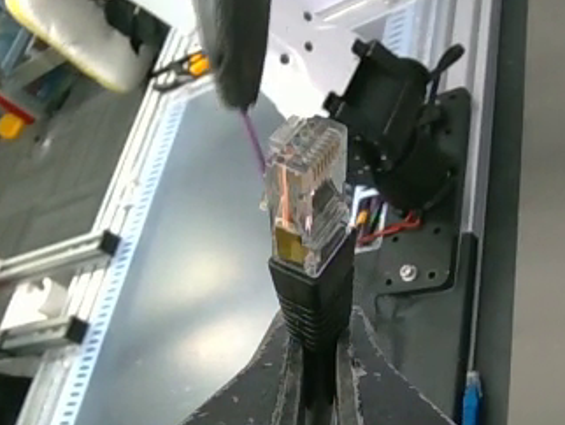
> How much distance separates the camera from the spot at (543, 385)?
432 millimetres.
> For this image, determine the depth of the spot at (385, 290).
552 millimetres.
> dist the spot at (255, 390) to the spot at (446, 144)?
518 millimetres.
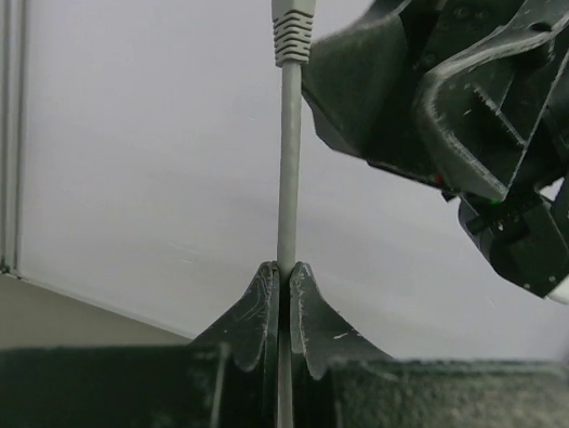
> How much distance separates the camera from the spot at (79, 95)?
651 millimetres.
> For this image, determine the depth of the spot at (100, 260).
771 millimetres.
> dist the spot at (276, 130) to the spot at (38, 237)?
491 millimetres.
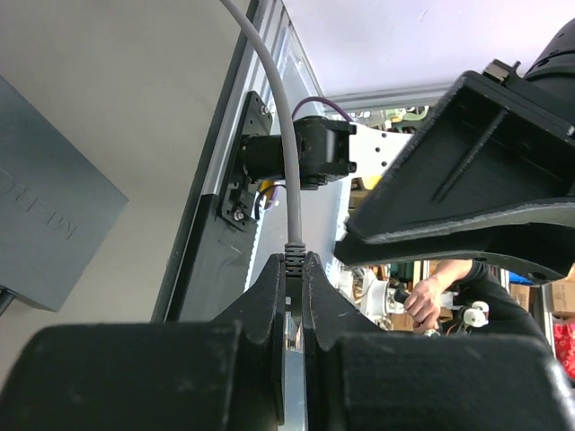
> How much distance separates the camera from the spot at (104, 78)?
295 millimetres.
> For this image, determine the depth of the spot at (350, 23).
634 millimetres.
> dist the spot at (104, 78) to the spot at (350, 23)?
491 millimetres.
